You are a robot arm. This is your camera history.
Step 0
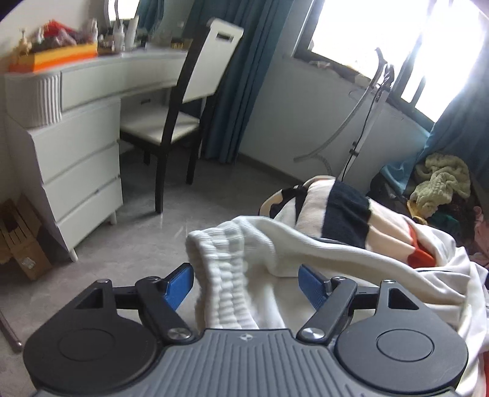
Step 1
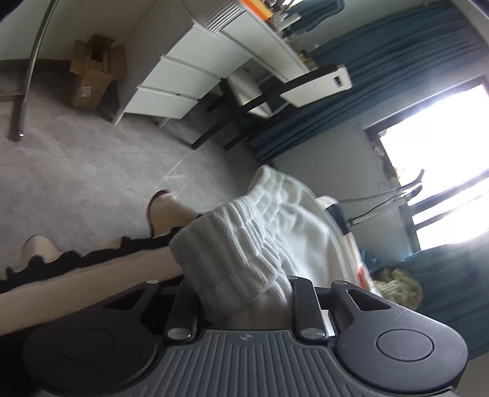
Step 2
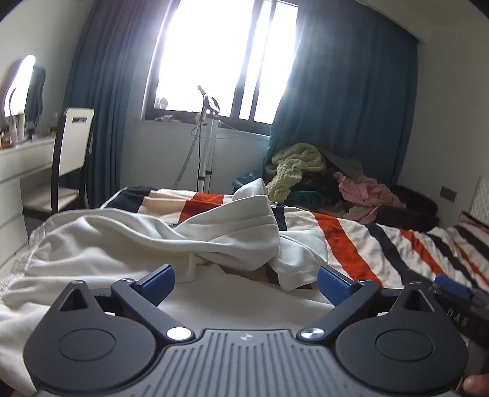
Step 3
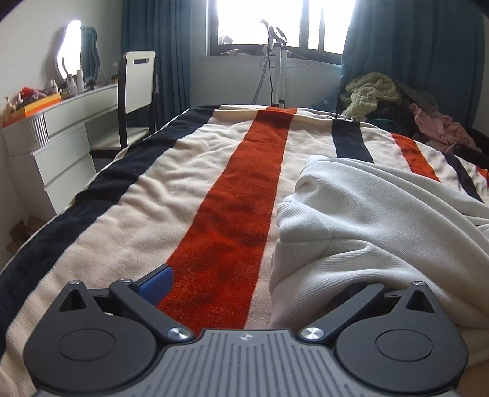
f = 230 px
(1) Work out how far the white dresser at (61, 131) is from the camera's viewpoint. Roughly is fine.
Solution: 78 cm
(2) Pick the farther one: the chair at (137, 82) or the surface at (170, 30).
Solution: the surface at (170, 30)
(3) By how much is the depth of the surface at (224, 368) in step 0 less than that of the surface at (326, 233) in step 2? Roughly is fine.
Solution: 61 cm
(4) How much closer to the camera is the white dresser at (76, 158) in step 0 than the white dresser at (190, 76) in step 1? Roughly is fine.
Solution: 24 cm
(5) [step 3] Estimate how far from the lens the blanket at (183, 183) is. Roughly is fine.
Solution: 33 cm
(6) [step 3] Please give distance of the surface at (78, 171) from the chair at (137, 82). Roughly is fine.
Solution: 60 cm
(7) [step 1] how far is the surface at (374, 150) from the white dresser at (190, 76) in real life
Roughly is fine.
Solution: 142 cm
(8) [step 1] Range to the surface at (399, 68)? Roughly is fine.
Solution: 119 cm
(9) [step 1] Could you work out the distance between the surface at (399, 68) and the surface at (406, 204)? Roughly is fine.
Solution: 111 cm
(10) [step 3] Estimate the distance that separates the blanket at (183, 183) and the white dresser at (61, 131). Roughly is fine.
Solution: 98 cm
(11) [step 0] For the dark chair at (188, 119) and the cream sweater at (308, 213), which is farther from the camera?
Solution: the dark chair
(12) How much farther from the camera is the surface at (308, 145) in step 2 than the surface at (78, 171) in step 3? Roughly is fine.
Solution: 68 cm
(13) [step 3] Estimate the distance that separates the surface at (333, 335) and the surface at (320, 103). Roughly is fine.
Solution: 179 cm
